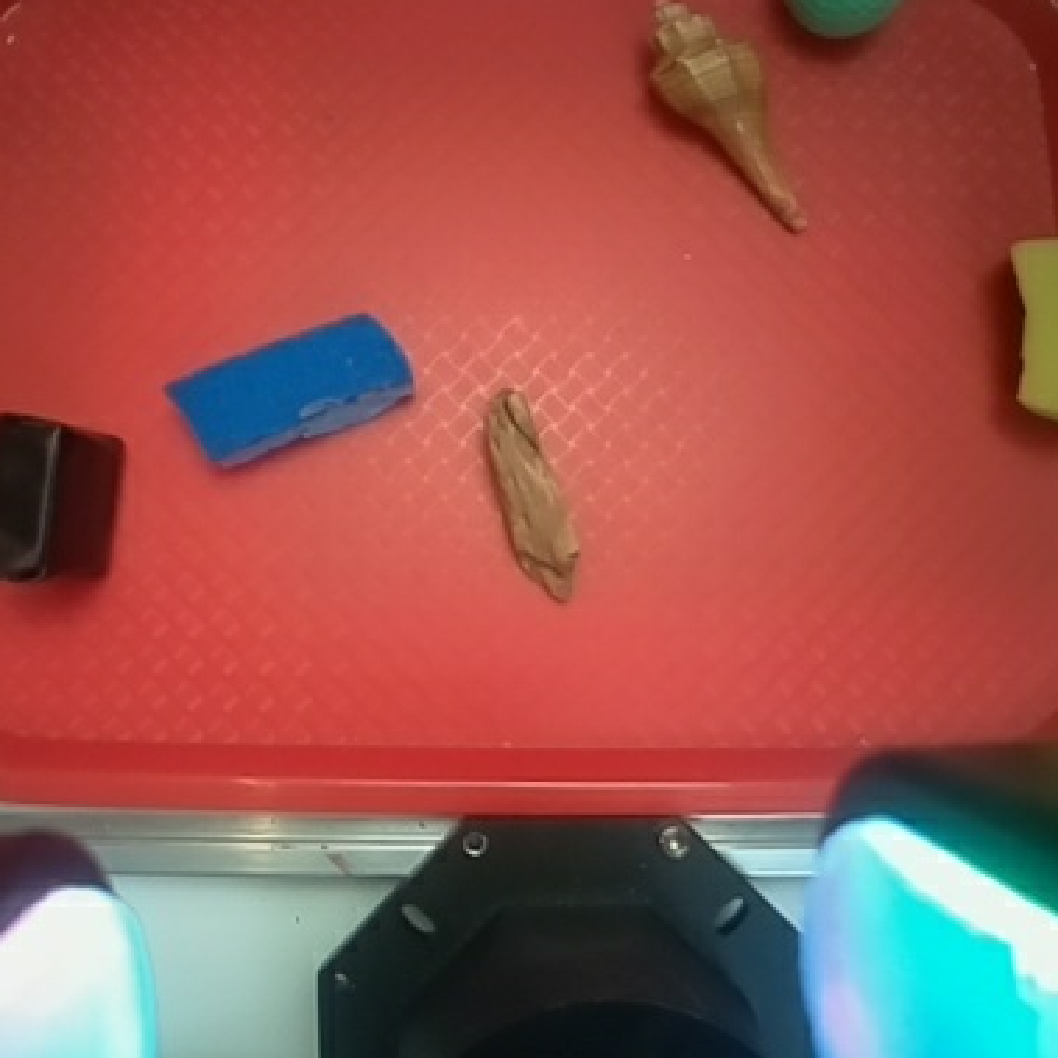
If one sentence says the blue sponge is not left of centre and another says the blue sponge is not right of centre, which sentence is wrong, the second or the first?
the first
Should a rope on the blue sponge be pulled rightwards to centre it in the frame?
yes
